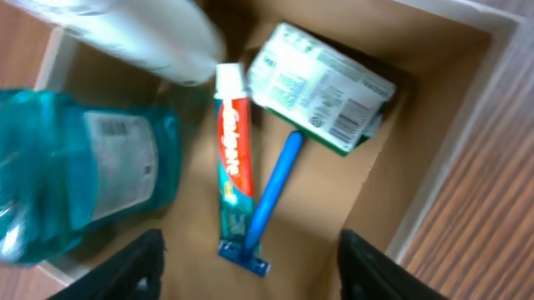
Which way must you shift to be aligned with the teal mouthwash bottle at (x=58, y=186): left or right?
Left.
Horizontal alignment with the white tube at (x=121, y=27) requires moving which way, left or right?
Left.
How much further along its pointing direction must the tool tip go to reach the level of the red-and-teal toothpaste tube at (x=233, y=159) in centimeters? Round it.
~10cm.
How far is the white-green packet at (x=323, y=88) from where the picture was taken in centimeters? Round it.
~19cm.
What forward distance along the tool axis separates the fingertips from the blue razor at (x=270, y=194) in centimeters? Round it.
~10cm.
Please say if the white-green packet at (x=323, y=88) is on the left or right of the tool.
Right.
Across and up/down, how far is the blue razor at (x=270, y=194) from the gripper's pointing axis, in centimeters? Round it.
1cm to the right, 6cm down.
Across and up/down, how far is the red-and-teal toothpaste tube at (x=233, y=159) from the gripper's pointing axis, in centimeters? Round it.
1cm to the left, 3cm down.
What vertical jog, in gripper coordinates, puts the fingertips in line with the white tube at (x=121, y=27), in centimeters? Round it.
6cm up.
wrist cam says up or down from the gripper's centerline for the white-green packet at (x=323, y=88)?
Up.
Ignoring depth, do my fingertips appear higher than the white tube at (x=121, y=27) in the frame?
No.
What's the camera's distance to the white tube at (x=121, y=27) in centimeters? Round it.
~10cm.
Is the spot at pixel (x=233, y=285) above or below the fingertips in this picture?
Below.
